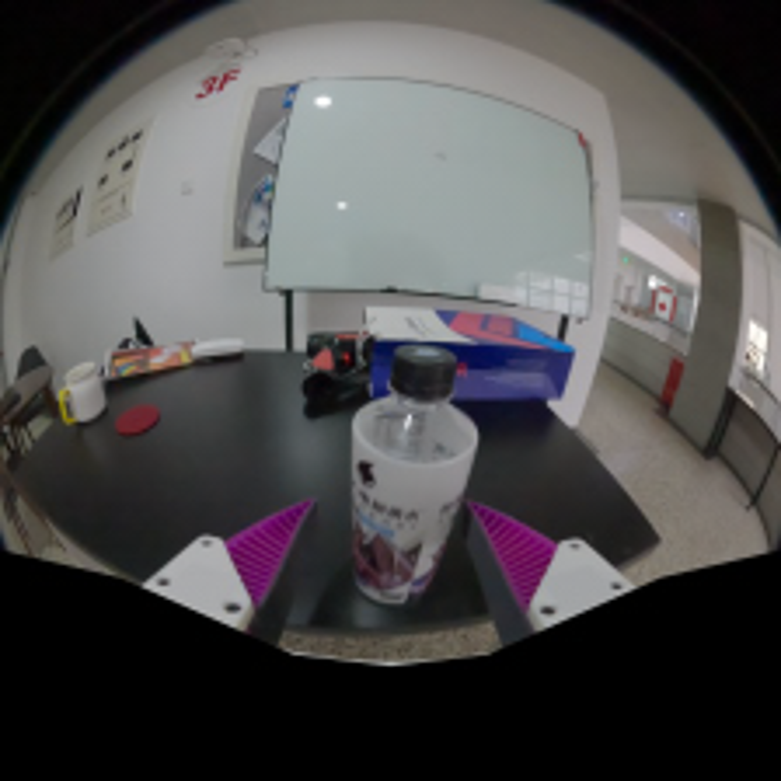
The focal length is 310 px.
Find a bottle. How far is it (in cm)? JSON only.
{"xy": [413, 455], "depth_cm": 13.5}
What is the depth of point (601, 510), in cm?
28.5
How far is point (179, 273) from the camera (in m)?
1.199
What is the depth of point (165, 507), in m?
0.237
